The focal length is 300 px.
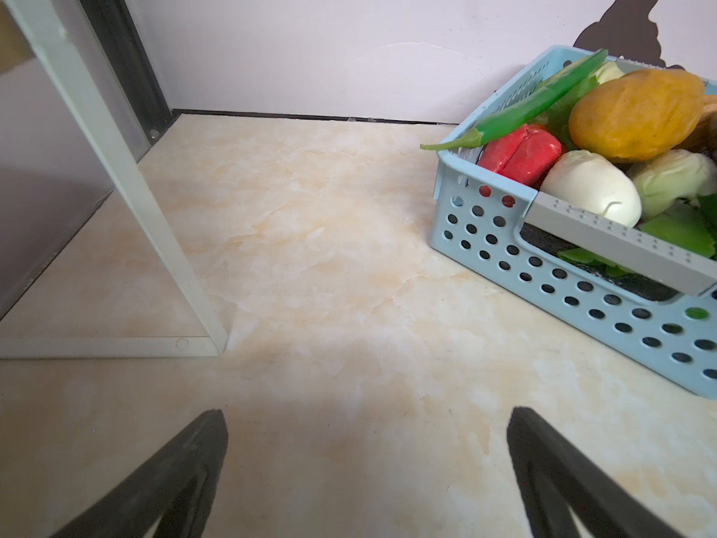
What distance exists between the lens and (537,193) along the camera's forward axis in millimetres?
158

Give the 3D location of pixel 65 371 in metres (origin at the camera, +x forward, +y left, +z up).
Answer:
(0.180, 0.169, -0.055)

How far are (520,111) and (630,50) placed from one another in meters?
0.306

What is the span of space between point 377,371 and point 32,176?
13.17 inches

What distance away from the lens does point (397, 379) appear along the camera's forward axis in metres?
0.182

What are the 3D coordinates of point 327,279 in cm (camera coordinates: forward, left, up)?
(22.6, 2.2, -0.7)

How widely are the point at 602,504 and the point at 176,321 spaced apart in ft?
0.720

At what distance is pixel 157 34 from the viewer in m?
0.355

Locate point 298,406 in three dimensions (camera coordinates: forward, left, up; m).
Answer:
(0.172, 0.033, -0.071)

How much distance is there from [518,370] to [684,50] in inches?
18.85

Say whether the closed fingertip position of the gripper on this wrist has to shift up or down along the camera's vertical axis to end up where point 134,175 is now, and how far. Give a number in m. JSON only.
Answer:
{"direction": "up", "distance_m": 0.079}

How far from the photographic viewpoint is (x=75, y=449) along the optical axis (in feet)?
0.516

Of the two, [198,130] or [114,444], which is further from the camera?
[198,130]

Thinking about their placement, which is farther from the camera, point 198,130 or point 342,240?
point 198,130

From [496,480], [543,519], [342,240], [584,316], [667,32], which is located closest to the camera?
[543,519]

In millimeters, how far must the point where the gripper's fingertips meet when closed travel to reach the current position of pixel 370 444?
76

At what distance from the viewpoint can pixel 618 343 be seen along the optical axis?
18.6 centimetres

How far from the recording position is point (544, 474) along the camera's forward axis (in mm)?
76

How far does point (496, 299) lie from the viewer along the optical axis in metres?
0.219

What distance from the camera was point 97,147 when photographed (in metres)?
0.095

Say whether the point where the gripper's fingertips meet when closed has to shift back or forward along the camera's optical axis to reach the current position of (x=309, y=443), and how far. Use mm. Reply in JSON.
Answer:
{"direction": "forward", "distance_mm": 65}

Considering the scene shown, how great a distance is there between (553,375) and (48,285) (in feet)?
1.126

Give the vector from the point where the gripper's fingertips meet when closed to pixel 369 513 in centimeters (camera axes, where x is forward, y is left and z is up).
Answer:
(4.8, -0.4, -5.9)

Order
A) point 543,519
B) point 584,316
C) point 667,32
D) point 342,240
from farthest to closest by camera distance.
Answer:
point 667,32 → point 342,240 → point 584,316 → point 543,519

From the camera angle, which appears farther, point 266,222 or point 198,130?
point 198,130

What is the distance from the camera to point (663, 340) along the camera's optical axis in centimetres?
16.6

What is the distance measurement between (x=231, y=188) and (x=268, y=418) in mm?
205
